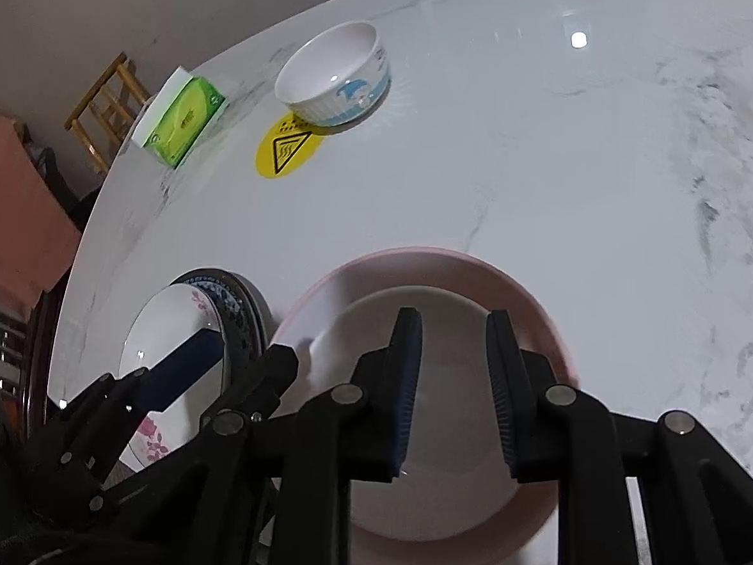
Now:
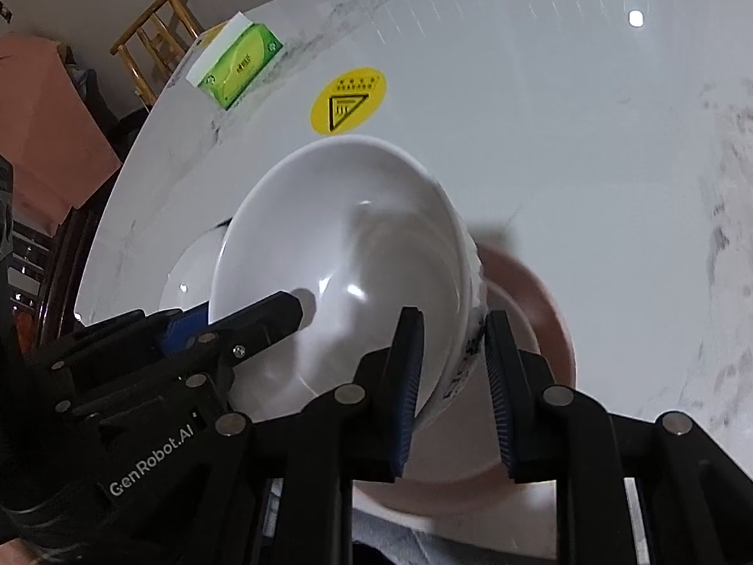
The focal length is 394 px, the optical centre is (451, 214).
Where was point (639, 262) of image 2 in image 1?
[625, 253]
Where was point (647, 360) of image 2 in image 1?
[655, 358]
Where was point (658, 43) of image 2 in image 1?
[602, 32]
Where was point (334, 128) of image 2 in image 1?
[279, 170]
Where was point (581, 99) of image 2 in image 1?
[531, 98]
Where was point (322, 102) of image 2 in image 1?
[265, 146]
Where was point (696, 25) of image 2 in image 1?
[638, 9]
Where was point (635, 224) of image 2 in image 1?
[612, 213]
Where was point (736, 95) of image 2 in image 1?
[692, 67]
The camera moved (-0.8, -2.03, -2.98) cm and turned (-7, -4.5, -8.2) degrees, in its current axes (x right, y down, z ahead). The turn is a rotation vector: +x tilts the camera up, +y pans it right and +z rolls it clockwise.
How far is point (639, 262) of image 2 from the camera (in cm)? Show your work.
Match in image 1: (625, 253)
Lens distortion: too large to triangulate
Estimated depth ≈ 25.0 cm
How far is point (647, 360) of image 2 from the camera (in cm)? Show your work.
Match in image 1: (655, 358)
Lens distortion: too large to triangulate
Estimated depth ≈ 22.1 cm
